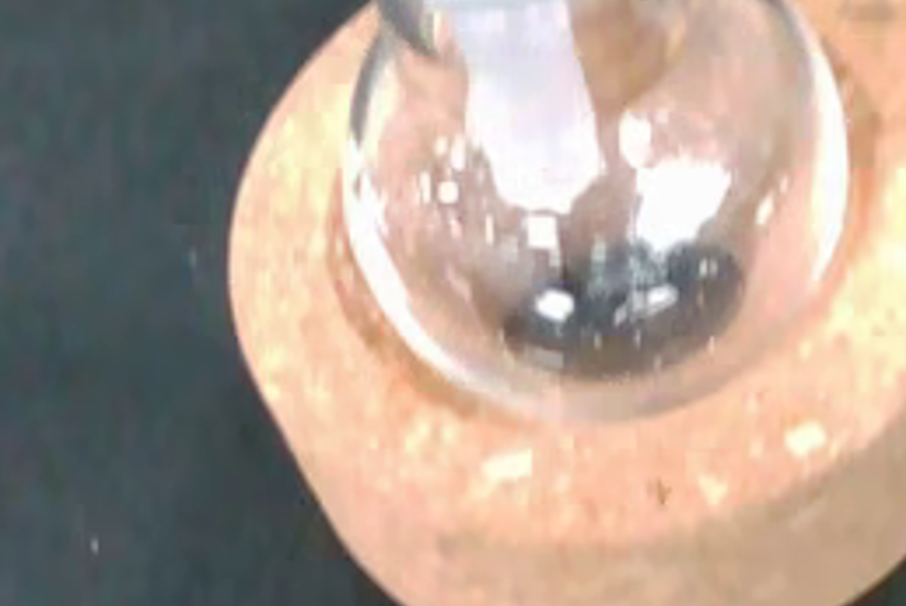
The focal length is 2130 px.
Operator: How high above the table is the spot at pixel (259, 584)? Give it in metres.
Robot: 0.000 metres.
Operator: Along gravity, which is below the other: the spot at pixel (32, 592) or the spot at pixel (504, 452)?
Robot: The spot at pixel (32, 592).
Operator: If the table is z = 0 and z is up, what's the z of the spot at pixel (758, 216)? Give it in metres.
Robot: 0.039 metres.
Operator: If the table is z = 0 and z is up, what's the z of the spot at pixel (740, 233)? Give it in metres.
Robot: 0.039 metres.
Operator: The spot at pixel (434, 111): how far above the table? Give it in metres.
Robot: 0.054 metres.
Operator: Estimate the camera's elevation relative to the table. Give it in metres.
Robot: 0.197 metres.
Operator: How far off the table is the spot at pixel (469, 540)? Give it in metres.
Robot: 0.027 metres.
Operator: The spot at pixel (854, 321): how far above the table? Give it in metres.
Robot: 0.031 metres.
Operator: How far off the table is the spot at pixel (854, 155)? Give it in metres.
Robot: 0.031 metres.
